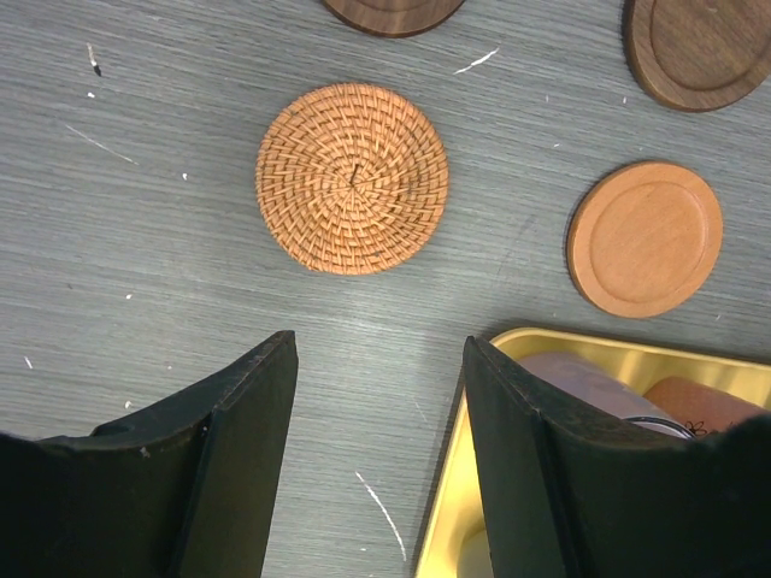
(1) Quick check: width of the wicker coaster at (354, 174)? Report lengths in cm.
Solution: 9.7
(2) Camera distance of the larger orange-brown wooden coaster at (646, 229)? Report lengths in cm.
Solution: 26.3
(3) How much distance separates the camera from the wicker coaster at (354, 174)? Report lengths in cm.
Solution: 24.0
